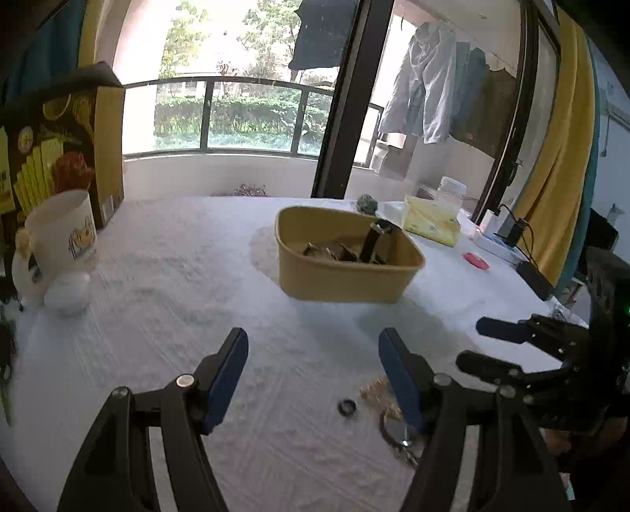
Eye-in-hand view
**Question:** The spot at (517, 225) further away than the spot at (253, 139)?
[1] No [2] Yes
**Answer:** [1]

**Question:** Which is the far one, the spot at (206, 306) or the spot at (360, 220)?
[1] the spot at (360, 220) [2] the spot at (206, 306)
**Answer:** [1]

**Question:** Need depth of the spot at (147, 245) from the camera.
[1] 25.9 centimetres [2] 14.2 centimetres
**Answer:** [1]

**Question:** Estimate the real-world distance between the spot at (253, 139) and the spot at (206, 306).
[1] 65.3 centimetres [2] 111.1 centimetres [3] 38.4 centimetres [4] 189.1 centimetres
**Answer:** [4]

**Question:** which is deeper the spot at (274, 166) or the spot at (485, 233)
[1] the spot at (485, 233) [2] the spot at (274, 166)
**Answer:** [2]

